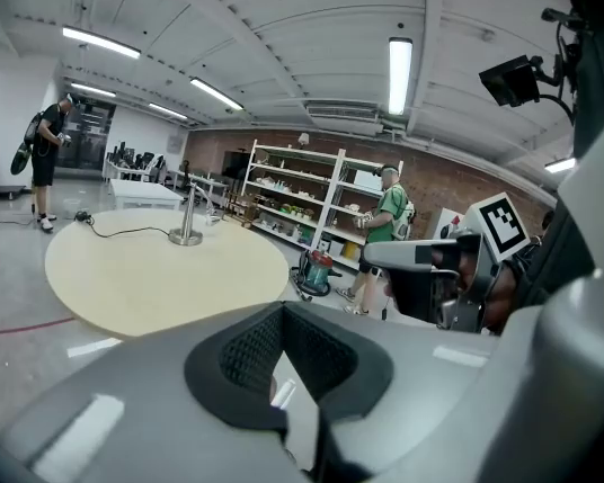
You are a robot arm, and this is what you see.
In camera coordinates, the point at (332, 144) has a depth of 11.1 ft.
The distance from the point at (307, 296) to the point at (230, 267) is 4.9 ft.
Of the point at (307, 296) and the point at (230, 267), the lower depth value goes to the point at (230, 267).
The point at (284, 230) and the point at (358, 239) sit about 5.2 ft from each other.
